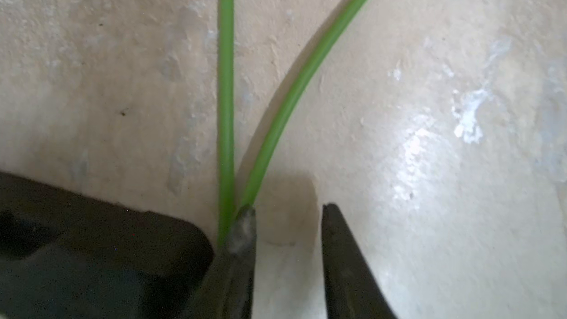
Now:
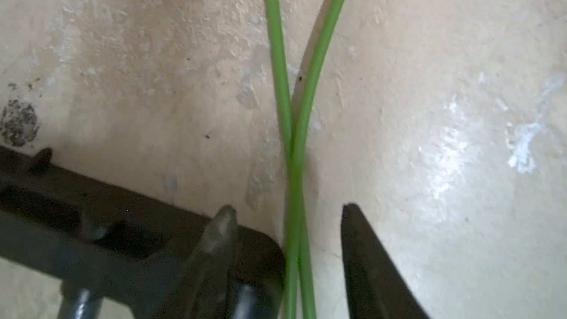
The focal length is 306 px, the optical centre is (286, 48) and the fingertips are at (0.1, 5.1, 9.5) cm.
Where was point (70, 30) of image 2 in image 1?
out of view
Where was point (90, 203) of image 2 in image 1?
out of view
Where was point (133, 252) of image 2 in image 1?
[15, 250]
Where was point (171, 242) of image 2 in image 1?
[64, 236]
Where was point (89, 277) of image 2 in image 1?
out of view
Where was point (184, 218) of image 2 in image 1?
[90, 209]
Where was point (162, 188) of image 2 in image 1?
[69, 175]
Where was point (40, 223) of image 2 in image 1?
out of view
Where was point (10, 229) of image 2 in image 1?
out of view
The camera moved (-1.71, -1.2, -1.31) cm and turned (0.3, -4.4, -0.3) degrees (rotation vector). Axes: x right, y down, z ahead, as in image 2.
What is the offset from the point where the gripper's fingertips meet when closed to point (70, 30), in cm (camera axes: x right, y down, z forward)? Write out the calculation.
In image 1: out of view, so can't triangulate
Estimated depth ≈ 13.4 cm
Right of the camera = (x − centre x) × depth / focal length = (70 − 286) × 13.4 / 306 = -9.5 cm
Down from the camera = (y − centre y) × depth / focal length = (30 − 48) × 13.4 / 306 = -0.8 cm
Offset = (right, down, depth) − fingertips = (-9.5, -0.8, 13.4) − (0.1, 5.1, 9.5) = (-9.6, -5.9, 3.9) cm
Is that point where the fingertips would close? no
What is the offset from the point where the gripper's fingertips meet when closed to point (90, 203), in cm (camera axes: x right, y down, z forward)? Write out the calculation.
In image 1: out of view, so can't triangulate
Estimated depth ≈ 11.0 cm
Right of the camera ≈ -7.1 cm
Down from the camera ≈ 5.2 cm
Offset = (right, down, depth) − fingertips = (-7.1, 5.2, 11.0) − (0.1, 5.1, 9.5) = (-7.2, 0.1, 1.5) cm
Is that point where the fingertips would close? no
